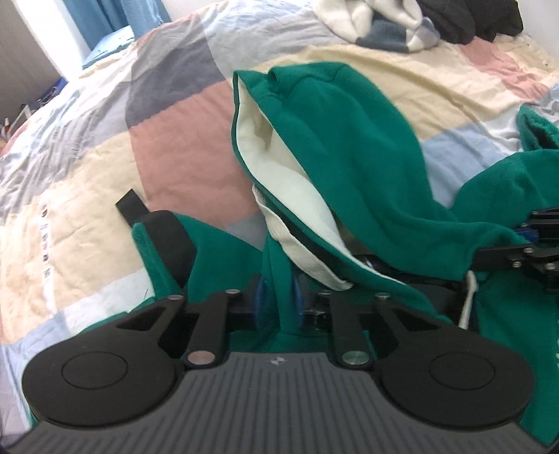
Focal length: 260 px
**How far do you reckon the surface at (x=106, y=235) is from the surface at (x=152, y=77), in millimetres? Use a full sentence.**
The straight-line distance between the surface at (x=106, y=235) and the surface at (x=152, y=77) is 263 millimetres.

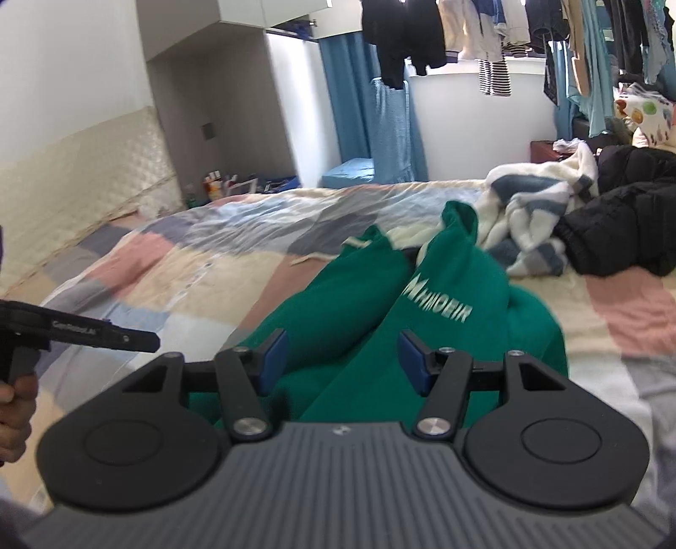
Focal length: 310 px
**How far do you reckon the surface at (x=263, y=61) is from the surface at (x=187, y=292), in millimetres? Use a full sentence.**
The straight-line distance between the surface at (x=263, y=61) and the surface at (x=187, y=292) is 1199 millimetres.

